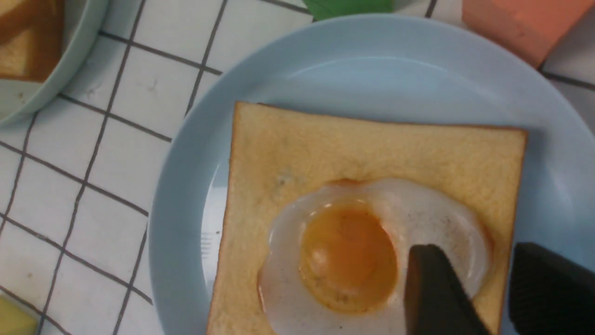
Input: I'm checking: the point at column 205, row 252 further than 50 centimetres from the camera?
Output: no
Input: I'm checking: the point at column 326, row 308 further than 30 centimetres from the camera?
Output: no
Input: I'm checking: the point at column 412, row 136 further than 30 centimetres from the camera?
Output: no
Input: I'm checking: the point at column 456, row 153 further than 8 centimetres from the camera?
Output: yes
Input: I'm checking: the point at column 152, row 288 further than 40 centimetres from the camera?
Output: no
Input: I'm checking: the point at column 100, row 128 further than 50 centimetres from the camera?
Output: no
